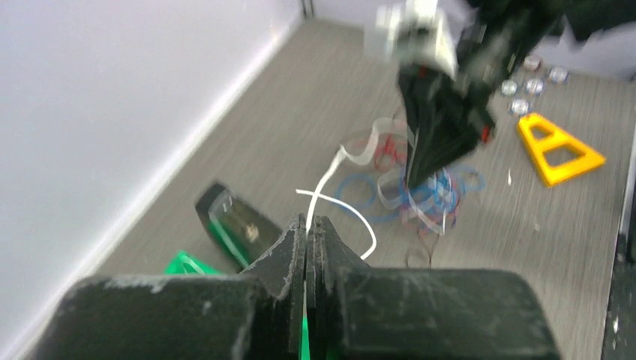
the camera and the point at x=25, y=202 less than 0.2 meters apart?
No.
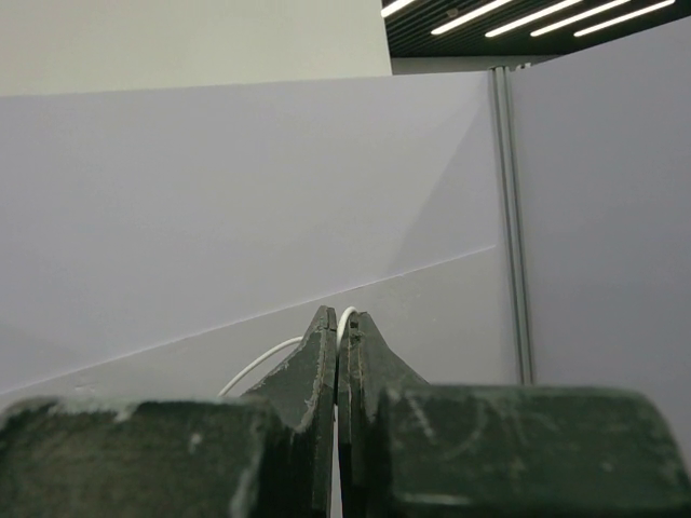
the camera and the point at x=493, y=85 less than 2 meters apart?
Yes.
